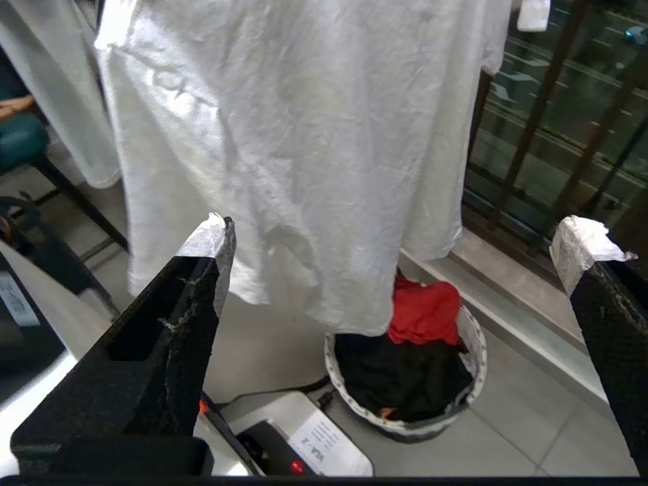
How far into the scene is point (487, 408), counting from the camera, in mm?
Roughly 1126 mm.
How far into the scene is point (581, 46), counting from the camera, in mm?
Roughly 695 mm.
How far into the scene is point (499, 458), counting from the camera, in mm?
Roughly 1062 mm.
